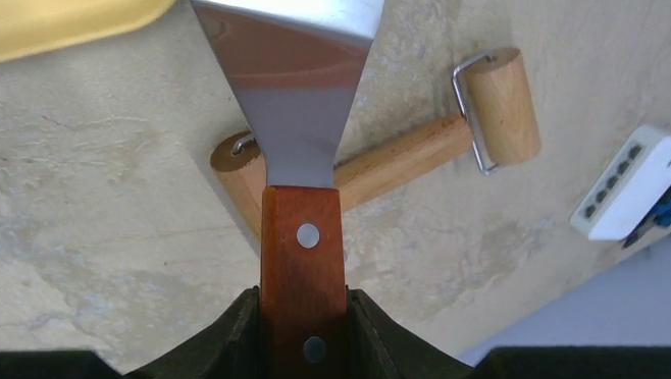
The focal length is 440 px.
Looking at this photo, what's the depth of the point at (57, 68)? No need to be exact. 170mm
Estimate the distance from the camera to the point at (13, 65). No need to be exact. 162mm
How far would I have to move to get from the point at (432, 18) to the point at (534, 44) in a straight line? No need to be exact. 80mm
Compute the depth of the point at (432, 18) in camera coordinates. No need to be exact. 231mm
